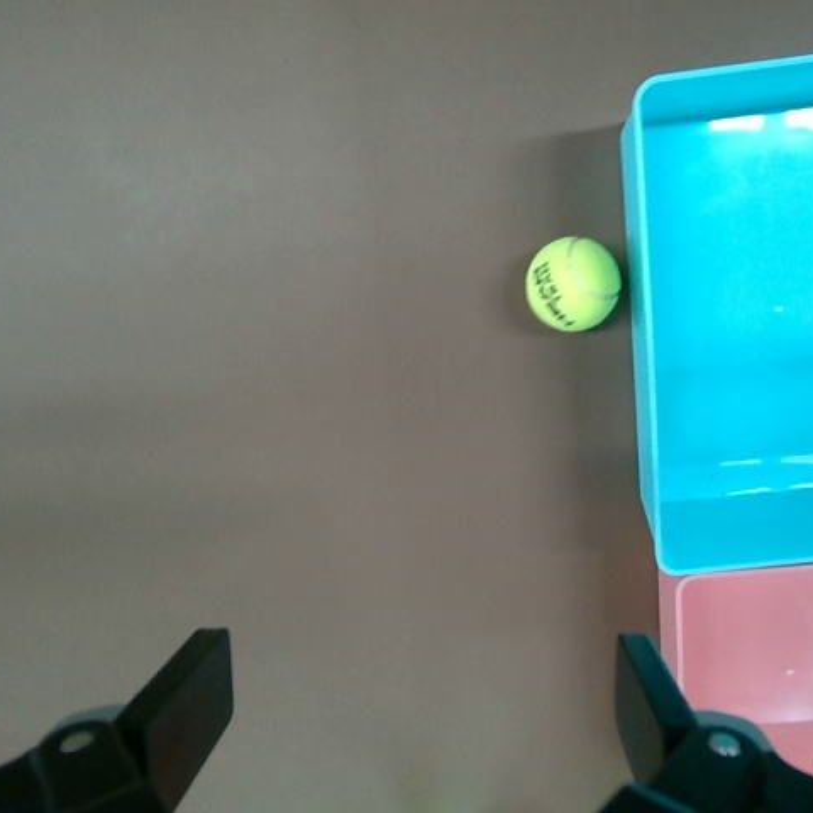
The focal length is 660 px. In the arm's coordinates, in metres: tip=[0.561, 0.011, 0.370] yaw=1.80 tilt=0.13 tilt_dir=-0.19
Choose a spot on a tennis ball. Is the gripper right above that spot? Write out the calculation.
Tennis ball: at (573, 278)
Where the gripper would land: (479, 375)
Offset right in the picture ≈ 0.066 m
Offset up in the picture ≈ 0.079 m
Picture right, in the arm's axes = (cos(yaw), sin(yaw)) = (cos(1.80), sin(1.80)) = (-0.227, 0.974)
Picture up, in the arm's axes = (-sin(yaw), cos(yaw)) = (-0.974, -0.227)
Move = offset right × picture right + offset up × picture up = 0.066 × (-0.227, 0.974) + 0.079 × (-0.974, -0.227) = (-0.092, 0.046) m
New position = tip + move = (0.561, 0.011) + (-0.092, 0.046) = (0.469, 0.057) m
Distance to move = √((-0.092)² + 0.046²) = 0.103 m
Lined up (within 0.02 m)? 0.103 ≥ 0.02, so no
